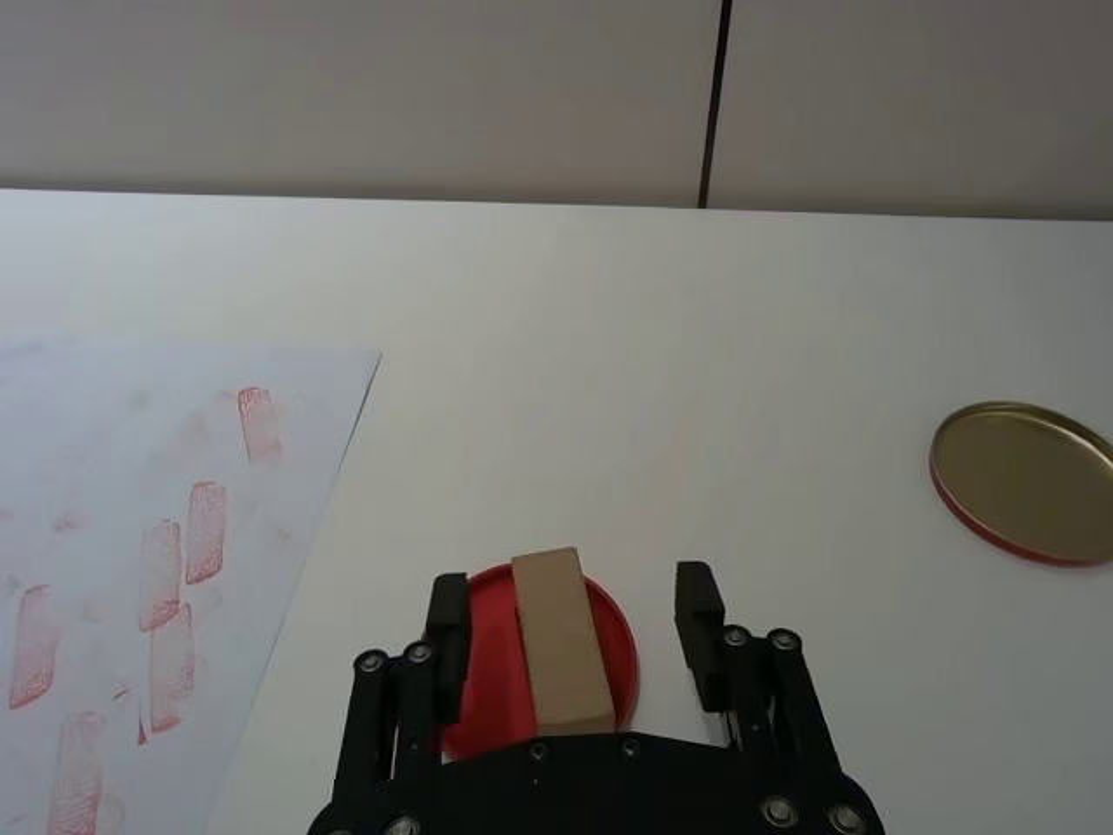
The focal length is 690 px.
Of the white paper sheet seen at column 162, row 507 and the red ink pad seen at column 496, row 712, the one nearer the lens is the red ink pad.
